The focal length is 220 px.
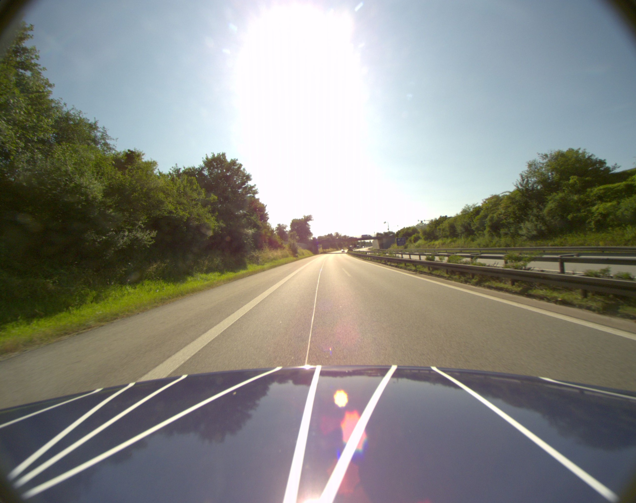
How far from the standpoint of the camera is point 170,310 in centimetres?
670

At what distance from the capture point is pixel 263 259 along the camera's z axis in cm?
3294

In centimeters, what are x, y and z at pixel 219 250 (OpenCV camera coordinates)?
(-1136, -42, 2536)

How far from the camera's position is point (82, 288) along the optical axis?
8.60 meters

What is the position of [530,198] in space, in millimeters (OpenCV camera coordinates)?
(24967, -6549, 26452)

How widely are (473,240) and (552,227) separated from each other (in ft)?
41.3

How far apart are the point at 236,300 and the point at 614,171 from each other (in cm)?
3494

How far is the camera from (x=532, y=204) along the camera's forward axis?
25.6m

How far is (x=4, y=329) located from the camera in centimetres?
564

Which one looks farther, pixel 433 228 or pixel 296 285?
pixel 433 228

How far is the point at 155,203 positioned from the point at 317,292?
10.0 meters

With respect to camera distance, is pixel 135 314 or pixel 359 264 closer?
pixel 135 314

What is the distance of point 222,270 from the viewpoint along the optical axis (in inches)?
750

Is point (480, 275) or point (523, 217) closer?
point (480, 275)

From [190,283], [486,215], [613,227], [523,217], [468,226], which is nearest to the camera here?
[190,283]

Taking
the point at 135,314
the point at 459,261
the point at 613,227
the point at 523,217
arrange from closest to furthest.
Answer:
the point at 135,314 → the point at 459,261 → the point at 613,227 → the point at 523,217

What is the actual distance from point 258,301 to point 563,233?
3011 centimetres

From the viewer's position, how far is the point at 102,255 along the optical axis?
10102 millimetres

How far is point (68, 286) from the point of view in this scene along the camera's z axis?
8.15m

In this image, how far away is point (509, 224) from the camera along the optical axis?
2837cm

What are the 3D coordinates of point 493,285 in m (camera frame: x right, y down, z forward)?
(6.64, 1.18, 8.53)

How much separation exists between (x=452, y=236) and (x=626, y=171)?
71.8ft

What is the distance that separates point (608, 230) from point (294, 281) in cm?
2639
